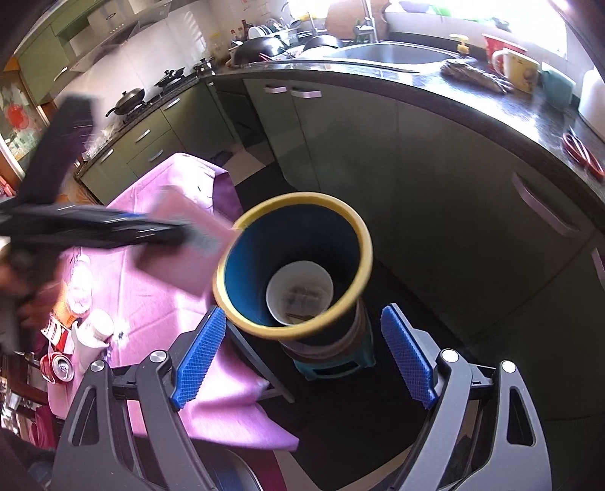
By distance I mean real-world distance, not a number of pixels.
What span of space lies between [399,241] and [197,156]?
1718mm

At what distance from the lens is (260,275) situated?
0.426 metres

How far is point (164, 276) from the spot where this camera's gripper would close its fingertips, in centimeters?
10.8

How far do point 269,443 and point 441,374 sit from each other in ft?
1.006

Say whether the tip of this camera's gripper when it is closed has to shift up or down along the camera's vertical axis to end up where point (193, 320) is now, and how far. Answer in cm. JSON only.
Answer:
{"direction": "down", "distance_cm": 4.8}

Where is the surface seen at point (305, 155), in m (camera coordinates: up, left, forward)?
(0.360, -0.021, 0.843)

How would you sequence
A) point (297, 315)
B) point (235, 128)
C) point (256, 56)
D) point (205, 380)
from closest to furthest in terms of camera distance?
point (205, 380), point (297, 315), point (256, 56), point (235, 128)

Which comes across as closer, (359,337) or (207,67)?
(359,337)

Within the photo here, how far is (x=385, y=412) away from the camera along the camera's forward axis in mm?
607

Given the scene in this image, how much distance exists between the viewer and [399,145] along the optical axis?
1.329 ft

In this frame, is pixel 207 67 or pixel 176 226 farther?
pixel 207 67

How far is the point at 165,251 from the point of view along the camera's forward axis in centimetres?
14.7

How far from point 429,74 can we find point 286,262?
45.3 centimetres

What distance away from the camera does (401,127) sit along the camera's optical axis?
36.7 cm

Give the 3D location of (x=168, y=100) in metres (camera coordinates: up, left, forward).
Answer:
(1.112, 0.982, 1.265)

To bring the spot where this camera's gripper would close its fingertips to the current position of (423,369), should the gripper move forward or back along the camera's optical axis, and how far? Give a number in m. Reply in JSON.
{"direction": "back", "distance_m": 0.064}

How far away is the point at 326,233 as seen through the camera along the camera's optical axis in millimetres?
389

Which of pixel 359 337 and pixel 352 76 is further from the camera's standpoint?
pixel 359 337

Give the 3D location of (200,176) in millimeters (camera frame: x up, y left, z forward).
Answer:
(167, 226, 478)

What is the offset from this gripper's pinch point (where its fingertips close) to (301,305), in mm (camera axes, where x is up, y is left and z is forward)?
(-77, -1, 335)

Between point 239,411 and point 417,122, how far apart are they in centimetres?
52.2

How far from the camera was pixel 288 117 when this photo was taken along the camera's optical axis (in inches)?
28.88

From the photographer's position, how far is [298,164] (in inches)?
38.05

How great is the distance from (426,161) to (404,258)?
0.374 m

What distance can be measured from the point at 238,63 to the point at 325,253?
3.452ft

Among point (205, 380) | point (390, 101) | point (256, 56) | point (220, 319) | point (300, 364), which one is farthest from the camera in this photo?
point (256, 56)

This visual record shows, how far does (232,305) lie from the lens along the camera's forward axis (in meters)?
0.283
